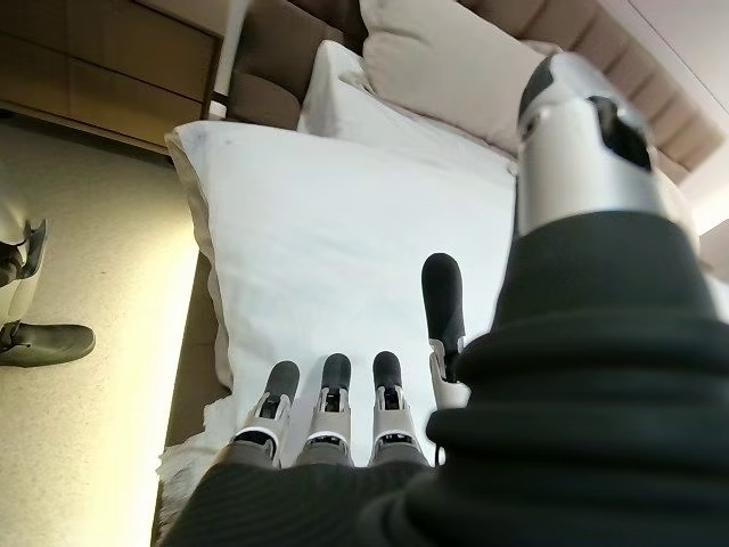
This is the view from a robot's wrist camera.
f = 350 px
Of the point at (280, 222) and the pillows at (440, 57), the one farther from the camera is the pillows at (440, 57).
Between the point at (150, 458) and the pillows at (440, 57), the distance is 0.935 metres.
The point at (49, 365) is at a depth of 0.490 metres.
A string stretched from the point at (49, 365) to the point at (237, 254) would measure 0.433 metres.
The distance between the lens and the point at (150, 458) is 0.476 metres.
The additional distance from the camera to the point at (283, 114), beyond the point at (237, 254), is 0.560 metres.
